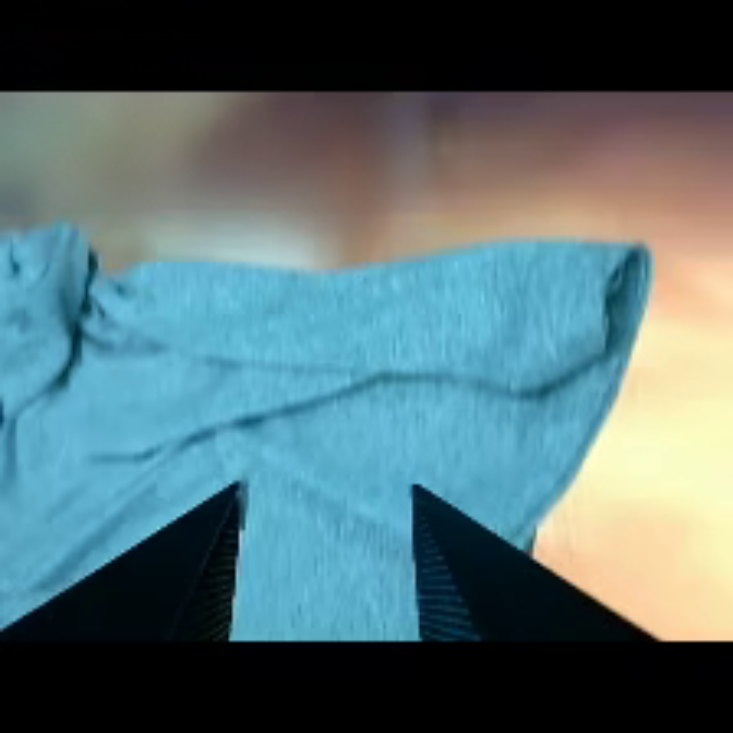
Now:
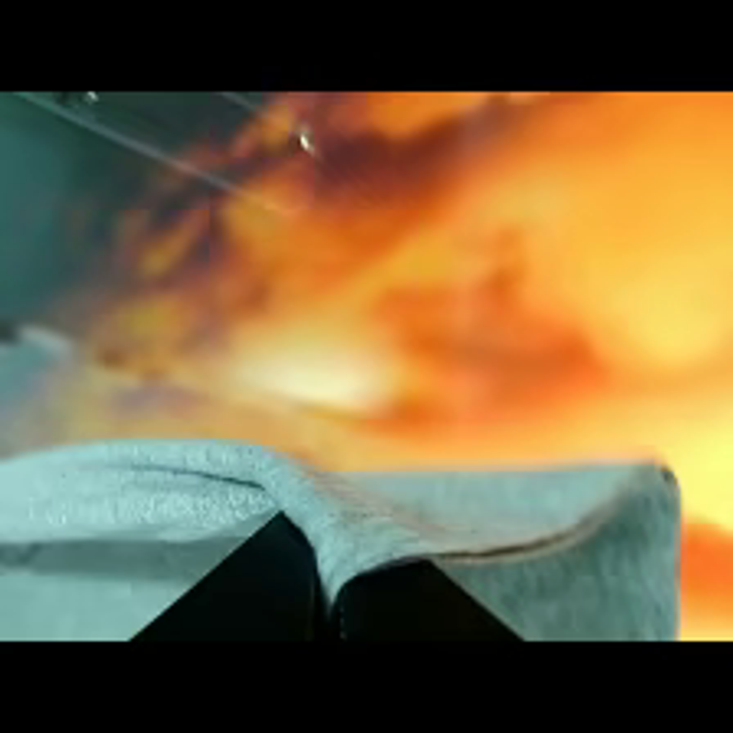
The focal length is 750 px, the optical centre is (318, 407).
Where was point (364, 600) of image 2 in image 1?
on the gripper
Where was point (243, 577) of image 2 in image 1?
on the gripper
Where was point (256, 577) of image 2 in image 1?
on the gripper
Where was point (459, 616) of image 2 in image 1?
on the gripper
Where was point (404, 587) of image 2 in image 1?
on the gripper
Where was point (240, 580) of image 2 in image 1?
on the gripper
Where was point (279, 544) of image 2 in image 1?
on the gripper
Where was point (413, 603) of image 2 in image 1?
on the gripper
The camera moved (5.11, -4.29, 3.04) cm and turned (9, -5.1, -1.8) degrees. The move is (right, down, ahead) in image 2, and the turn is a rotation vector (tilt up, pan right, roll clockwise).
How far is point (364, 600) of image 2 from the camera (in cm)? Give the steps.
Match in image 1: it moves with the camera, so can't triangulate
Depth ≈ 11.2 cm
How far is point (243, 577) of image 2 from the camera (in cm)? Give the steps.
Match in image 1: it moves with the camera, so can't triangulate
Depth ≈ 11.7 cm
